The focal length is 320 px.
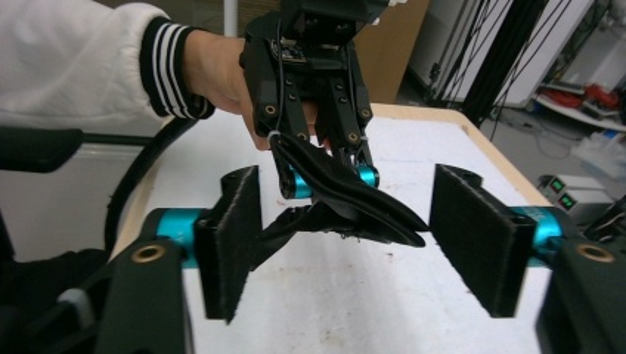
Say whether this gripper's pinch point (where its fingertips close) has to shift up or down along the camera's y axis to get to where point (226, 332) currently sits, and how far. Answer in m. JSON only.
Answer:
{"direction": "down", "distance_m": 0.120}

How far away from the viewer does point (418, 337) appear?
0.918ft

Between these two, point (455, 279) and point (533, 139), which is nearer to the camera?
point (455, 279)

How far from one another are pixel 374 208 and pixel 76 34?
0.855ft

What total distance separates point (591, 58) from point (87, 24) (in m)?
3.179

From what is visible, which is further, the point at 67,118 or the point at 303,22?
the point at 67,118

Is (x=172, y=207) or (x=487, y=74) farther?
(x=487, y=74)

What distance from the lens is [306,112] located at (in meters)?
0.213

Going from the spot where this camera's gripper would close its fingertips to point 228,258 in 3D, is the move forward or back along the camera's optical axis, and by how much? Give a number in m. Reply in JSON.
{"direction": "back", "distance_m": 0.041}

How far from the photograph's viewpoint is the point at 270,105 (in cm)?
17.2

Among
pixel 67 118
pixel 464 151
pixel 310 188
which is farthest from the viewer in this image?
pixel 464 151

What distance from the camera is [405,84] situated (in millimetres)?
2321

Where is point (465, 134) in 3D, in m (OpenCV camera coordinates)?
(0.281, -0.076, 0.591)

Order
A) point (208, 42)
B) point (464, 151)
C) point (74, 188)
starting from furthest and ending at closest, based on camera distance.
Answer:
point (74, 188) > point (464, 151) > point (208, 42)

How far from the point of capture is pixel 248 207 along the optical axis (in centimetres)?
8.9

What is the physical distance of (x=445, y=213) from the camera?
0.095 metres

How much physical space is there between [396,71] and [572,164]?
1234 millimetres

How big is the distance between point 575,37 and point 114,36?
3.101 m

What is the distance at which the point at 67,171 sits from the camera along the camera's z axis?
4.274 ft

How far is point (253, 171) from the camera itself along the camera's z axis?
0.097m

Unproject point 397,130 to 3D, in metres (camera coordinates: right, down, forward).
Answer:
(0.148, -0.080, 0.564)

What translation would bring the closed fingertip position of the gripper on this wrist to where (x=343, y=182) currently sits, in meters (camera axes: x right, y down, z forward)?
(0.005, -0.004, 0.034)

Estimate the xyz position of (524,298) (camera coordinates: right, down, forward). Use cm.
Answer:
(21.9, 12.7, 32.9)

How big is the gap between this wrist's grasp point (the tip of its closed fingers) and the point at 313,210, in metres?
0.049

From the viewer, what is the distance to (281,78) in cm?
18.0

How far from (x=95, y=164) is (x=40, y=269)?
3.750 feet

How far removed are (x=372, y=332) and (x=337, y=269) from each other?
6.8 centimetres
